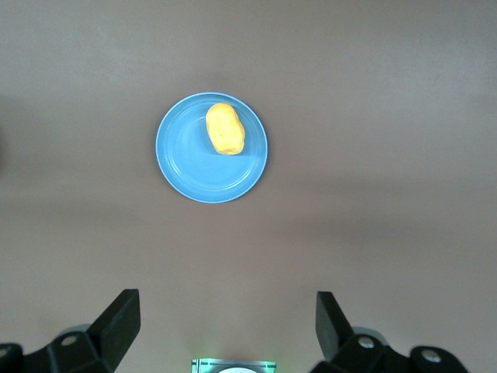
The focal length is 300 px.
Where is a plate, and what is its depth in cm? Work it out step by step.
Pixel: (207, 176)
Endpoints: (156, 148), (267, 148)
Size in the image = 267 - 156 = 111 px
Real size ≈ 19.9 cm
Distance = focal length · real size / size in the image = 300 · 19.9 / 111 = 53.8 cm
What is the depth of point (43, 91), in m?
0.525
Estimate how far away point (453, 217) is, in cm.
60.7
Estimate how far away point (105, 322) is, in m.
0.118
